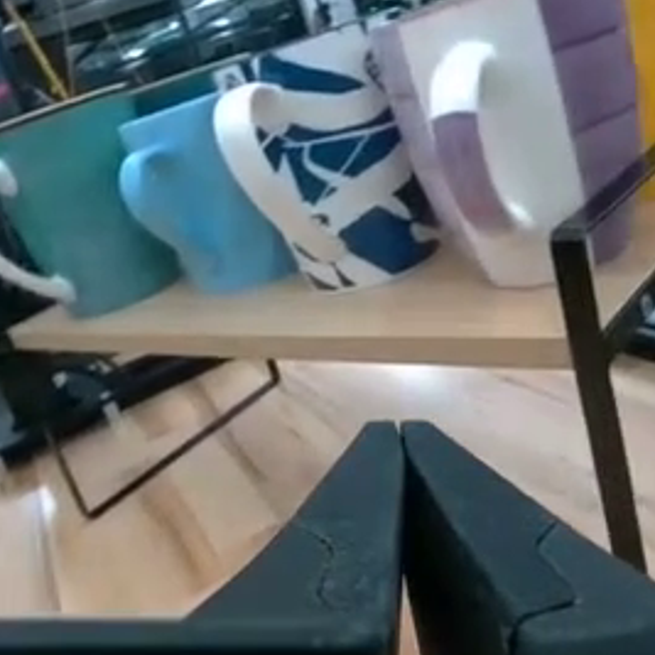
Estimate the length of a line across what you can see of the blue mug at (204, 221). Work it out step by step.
Actual size ≈ 9.8 cm
Endpoints: (152, 113), (238, 290)
Size in the image = √((238 - 152)² + (290 - 113)²) = 197 px
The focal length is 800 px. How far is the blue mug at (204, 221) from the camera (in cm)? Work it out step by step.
Depth = focal length × actual size / size in the image = 800 × 9.8 / 197 = 39.8 cm
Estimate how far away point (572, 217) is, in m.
0.24
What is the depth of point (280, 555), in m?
0.07
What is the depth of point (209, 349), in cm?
37.1
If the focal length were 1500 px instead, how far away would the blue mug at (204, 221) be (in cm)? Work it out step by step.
Depth = focal length × actual size / size in the image = 1500 × 9.8 / 197 = 74.6 cm
